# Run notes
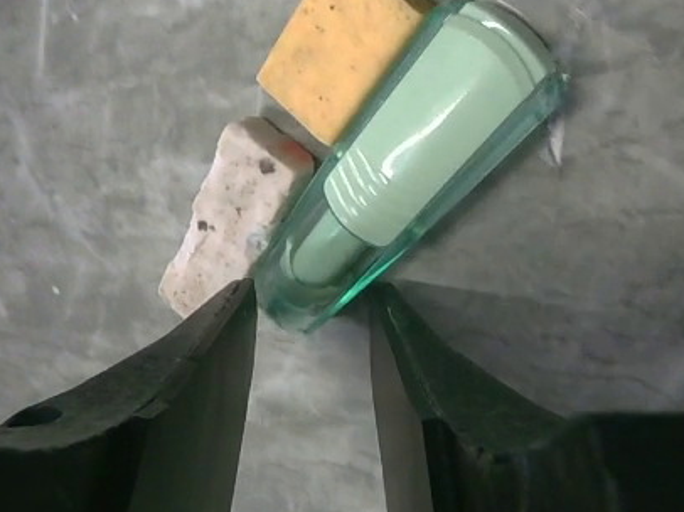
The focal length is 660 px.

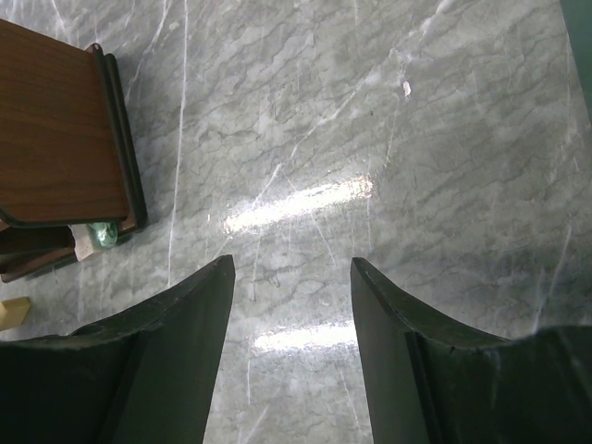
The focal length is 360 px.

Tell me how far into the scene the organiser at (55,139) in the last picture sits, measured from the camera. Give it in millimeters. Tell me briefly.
About 229 millimetres.
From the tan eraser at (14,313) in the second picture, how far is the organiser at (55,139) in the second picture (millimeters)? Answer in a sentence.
The distance is about 226 millimetres.
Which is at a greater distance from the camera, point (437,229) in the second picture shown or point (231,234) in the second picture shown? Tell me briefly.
Probably point (231,234) in the second picture shown.
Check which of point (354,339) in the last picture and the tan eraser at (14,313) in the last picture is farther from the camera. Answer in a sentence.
The tan eraser at (14,313) in the last picture is further away.
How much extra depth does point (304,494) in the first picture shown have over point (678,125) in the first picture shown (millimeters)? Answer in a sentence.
My estimate is 77 millimetres.
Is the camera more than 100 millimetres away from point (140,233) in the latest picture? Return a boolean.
True
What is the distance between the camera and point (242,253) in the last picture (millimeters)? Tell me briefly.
238 millimetres.
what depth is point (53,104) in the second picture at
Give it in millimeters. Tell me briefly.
231 millimetres from the camera.
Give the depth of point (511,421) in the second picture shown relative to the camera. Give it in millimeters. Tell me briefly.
Depth: 39 millimetres.
